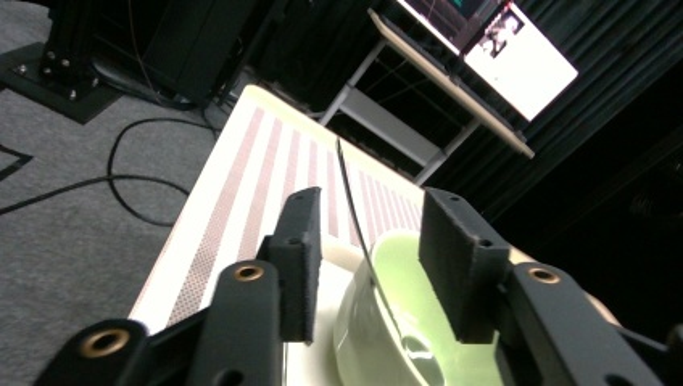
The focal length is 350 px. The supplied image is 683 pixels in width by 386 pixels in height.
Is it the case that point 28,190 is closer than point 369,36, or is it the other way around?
point 28,190

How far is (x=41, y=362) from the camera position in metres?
0.647

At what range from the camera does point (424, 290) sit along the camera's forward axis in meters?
0.235

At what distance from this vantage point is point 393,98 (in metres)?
2.216

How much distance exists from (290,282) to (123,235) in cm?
103.3

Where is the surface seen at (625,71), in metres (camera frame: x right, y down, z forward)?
(1.823, -0.782, 2.225)

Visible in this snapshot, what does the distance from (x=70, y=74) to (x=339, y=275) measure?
4.399 ft

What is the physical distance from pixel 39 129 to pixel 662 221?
7.348ft

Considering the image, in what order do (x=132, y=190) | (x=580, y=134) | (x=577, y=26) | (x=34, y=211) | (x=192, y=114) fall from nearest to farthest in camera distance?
(x=34, y=211) < (x=132, y=190) < (x=192, y=114) < (x=577, y=26) < (x=580, y=134)

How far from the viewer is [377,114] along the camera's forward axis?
6.758ft

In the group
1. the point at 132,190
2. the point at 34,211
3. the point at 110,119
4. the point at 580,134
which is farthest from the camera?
the point at 580,134

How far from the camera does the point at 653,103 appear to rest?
1.347 meters

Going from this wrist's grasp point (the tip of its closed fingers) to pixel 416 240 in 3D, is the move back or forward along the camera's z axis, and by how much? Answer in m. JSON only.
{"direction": "forward", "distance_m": 0.103}

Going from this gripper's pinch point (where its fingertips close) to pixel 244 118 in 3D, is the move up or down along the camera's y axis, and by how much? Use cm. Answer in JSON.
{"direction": "up", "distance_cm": 8.1}

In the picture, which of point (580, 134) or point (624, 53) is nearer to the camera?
point (624, 53)

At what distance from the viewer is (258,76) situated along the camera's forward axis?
2.228 meters

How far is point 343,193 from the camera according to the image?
35.6 cm

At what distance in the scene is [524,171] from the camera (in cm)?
259.1

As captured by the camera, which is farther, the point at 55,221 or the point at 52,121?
the point at 52,121

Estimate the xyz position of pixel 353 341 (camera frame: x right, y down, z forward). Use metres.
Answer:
(0.006, 0.069, 0.162)

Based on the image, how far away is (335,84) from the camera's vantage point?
7.476 ft

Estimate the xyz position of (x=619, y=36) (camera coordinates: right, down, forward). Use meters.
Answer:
(1.697, -0.962, 2.120)

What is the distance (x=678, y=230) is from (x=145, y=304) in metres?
1.850

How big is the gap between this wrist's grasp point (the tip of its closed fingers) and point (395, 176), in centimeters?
38.5

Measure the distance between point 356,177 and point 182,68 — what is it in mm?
1264

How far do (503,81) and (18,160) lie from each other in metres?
2.120

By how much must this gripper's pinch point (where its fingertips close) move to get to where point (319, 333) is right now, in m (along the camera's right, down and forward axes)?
(-0.022, 0.075, 0.092)
